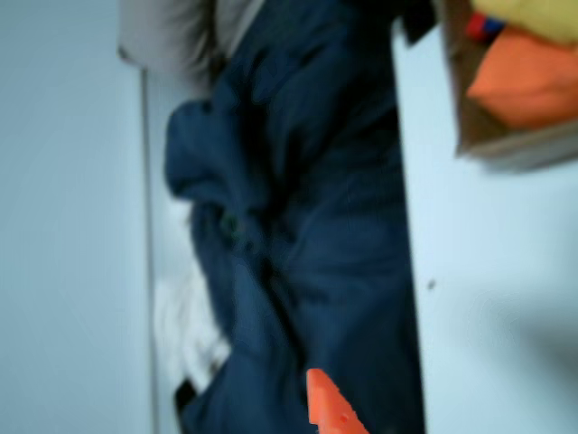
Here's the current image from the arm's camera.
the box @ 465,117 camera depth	20.8 cm
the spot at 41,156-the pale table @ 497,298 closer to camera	The pale table @ 497,298
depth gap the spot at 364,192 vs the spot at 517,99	28.8 cm
